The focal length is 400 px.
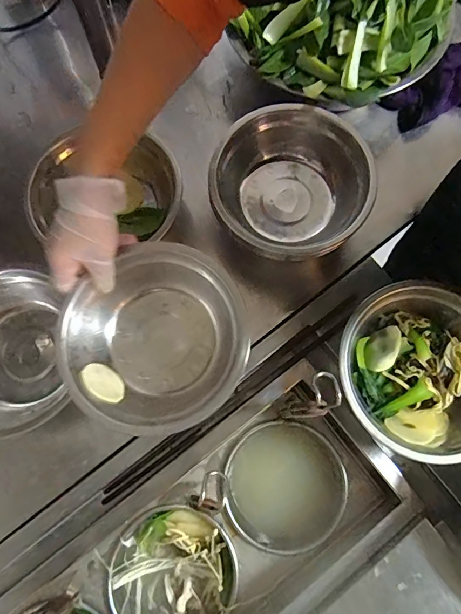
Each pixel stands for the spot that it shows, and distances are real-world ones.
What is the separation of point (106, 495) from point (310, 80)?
569 millimetres

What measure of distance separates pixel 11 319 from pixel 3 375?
2.73 inches

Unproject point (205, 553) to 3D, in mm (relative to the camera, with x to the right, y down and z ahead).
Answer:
(-32, 319, 521)

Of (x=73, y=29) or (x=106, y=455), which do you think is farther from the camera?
(x=73, y=29)

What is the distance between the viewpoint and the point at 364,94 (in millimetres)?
493

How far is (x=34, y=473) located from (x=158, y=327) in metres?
0.22

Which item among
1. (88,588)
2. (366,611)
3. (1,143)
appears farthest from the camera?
(1,143)

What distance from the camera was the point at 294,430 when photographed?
21.83 inches

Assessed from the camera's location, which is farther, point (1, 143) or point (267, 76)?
point (1, 143)

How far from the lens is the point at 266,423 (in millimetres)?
531

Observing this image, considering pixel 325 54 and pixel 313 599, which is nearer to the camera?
pixel 313 599

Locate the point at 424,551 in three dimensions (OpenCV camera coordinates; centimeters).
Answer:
(20.8, 26.3, 43.2)

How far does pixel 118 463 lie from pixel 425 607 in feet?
1.18

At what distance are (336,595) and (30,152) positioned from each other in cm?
69.6

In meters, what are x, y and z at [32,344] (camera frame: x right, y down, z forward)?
(-0.251, 0.048, 0.511)

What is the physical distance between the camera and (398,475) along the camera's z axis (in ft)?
1.58

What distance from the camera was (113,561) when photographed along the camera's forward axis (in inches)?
19.30

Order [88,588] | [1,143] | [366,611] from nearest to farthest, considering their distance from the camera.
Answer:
[366,611], [88,588], [1,143]

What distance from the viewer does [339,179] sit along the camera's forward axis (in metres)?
0.51

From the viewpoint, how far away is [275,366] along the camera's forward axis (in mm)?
503

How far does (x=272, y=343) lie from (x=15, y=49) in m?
0.60

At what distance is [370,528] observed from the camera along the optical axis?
1.549 ft

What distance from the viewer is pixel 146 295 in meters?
0.47
